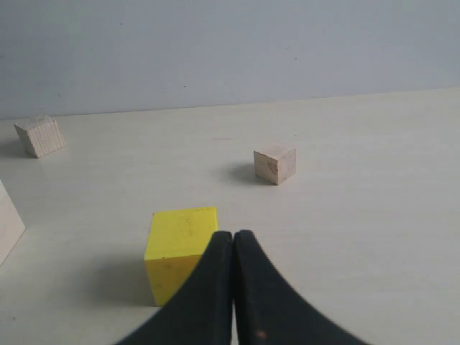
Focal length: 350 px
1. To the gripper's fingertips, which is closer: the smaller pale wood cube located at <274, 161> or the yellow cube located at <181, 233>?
the yellow cube
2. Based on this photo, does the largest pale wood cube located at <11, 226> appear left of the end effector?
yes
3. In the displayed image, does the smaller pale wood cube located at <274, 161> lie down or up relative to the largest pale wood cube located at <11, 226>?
up
